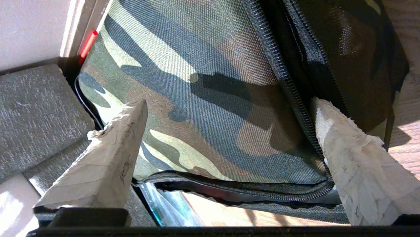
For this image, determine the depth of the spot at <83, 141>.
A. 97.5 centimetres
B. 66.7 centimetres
B. 66.7 centimetres
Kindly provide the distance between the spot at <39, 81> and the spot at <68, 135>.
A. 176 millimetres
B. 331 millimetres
A. 176 millimetres
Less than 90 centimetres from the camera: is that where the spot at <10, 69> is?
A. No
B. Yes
B. Yes
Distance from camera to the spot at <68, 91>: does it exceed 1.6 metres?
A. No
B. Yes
A. No
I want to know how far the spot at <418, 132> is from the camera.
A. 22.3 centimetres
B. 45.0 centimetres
A. 22.3 centimetres
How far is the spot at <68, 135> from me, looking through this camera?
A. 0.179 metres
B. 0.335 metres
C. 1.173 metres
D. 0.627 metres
D. 0.627 metres
